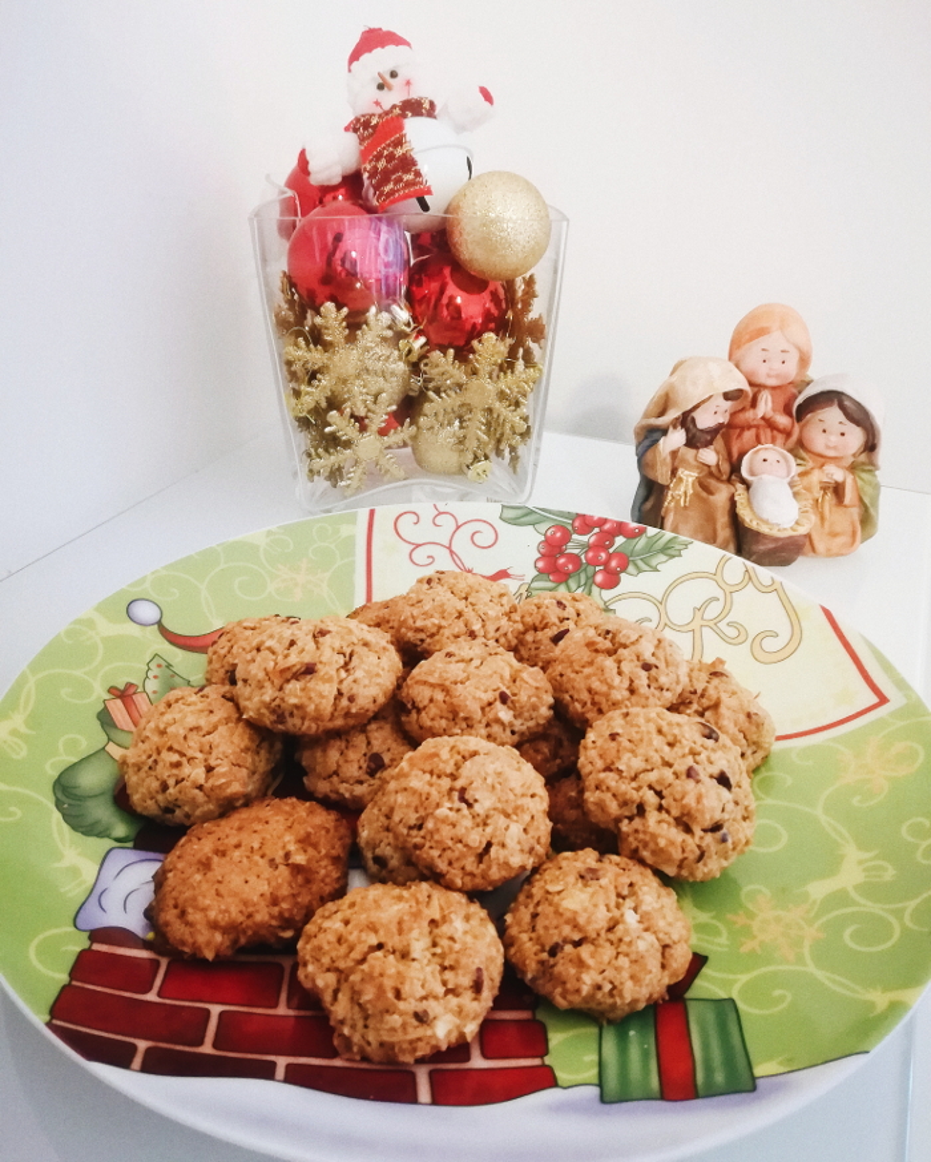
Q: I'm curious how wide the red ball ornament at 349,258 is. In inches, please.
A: 2.1in
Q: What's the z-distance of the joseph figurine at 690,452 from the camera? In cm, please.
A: 58.7cm
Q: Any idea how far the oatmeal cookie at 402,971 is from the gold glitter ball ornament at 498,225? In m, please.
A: 0.316m
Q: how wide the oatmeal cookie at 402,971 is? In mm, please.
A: 52mm
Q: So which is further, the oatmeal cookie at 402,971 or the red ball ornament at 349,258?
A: the red ball ornament
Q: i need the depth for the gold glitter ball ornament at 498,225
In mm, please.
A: 530mm
